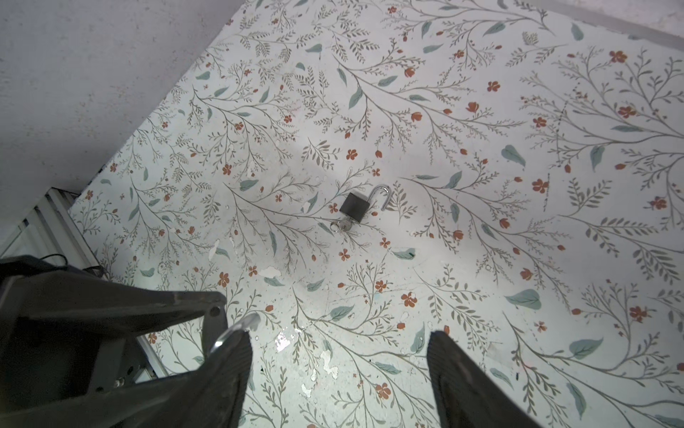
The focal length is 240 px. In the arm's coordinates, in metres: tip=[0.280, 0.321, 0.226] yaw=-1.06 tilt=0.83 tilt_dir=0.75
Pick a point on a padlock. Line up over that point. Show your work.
Padlock: at (355, 207)
Going straight down, the gripper lands at: (380, 311)
Error right in the picture ~ -0.024 m
Error up in the picture ~ 0.120 m
Picture right, in the arm's axes = (cos(yaw), sin(yaw)) = (cos(-1.06), sin(-1.06)) = (0.489, -0.872)
Picture up, in the arm's axes = (-sin(yaw), cos(yaw)) = (0.872, 0.489)
Move = error right * picture right + error up * picture up = -0.024 * (0.489, -0.872) + 0.120 * (0.872, 0.489) = (0.093, 0.080) m
New position = tip + move = (0.280, 0.321) + (0.093, 0.080) = (0.373, 0.401) m
Distance to move = sqrt(0.093**2 + 0.080**2) = 0.123 m
Lined up to begin with (within 0.02 m)? 0.123 >= 0.02, so no
